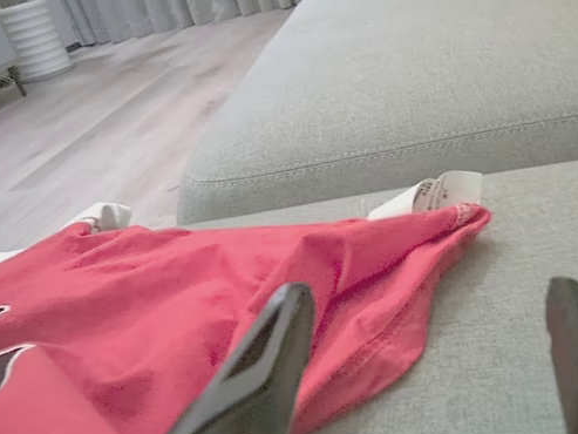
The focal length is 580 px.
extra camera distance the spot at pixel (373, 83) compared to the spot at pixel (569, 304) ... 49.7 cm
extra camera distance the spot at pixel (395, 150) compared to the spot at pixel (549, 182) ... 20.6 cm
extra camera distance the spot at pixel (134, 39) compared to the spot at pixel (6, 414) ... 363.6 cm
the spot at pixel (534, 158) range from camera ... 47.7 cm
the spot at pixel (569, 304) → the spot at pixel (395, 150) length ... 43.2 cm
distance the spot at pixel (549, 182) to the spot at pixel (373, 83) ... 30.7 cm
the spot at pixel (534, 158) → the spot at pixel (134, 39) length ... 365.2 cm
